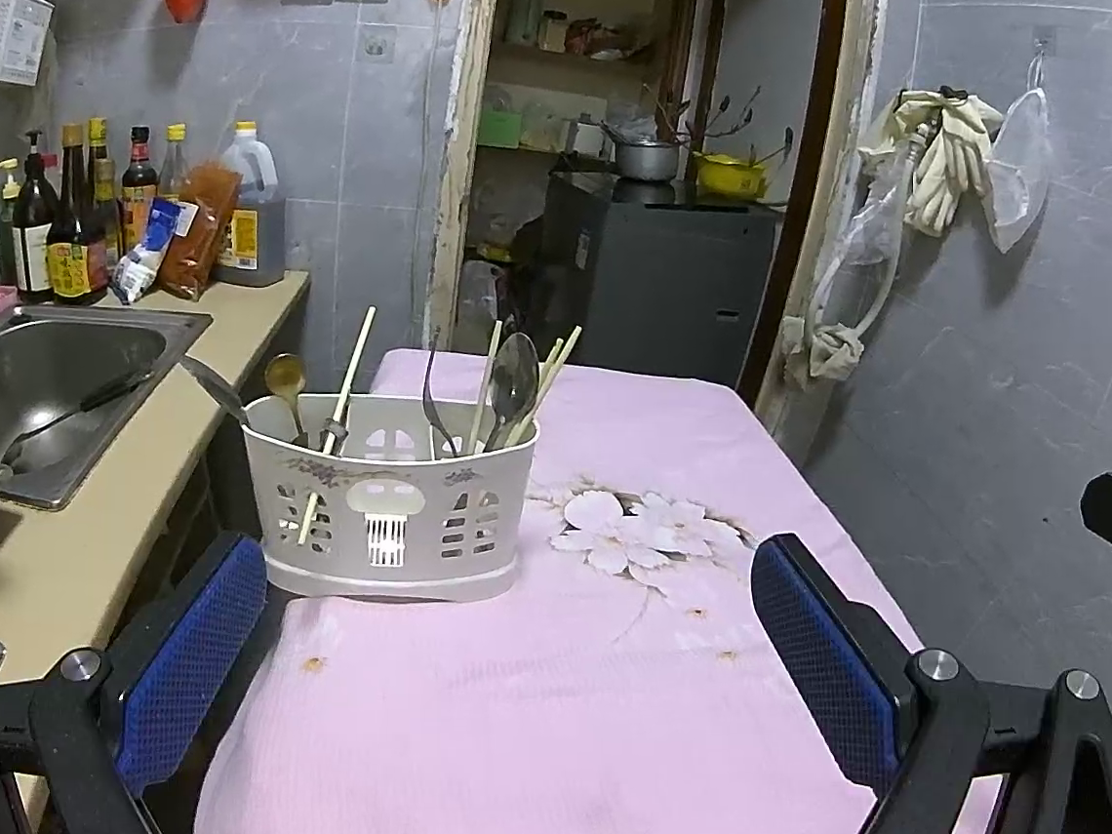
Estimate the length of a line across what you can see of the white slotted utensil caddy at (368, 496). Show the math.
Actual size: about 17.6 cm
Edges: (254, 492), (523, 502)
Size in the image = sqrt((523 - 254)^2 + (502 - 492)^2) = 269 px
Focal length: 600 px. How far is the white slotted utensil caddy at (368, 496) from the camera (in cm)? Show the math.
Depth = focal length * actual size / size in the image = 600 * 17.6 / 269 = 39.3 cm
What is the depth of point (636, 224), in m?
1.364
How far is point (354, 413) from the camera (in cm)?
40.1
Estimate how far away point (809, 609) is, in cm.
8.4
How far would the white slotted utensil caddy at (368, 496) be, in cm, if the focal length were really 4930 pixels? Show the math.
Depth = focal length * actual size / size in the image = 4930 * 17.6 / 269 = 322.6 cm
